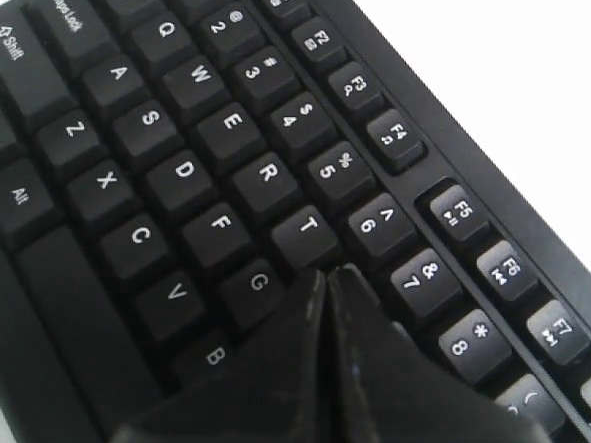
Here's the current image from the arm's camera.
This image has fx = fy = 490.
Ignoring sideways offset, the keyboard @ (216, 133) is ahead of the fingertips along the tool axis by 3.7 cm.
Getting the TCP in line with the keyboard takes 3.0 cm left and 4.0 cm up.
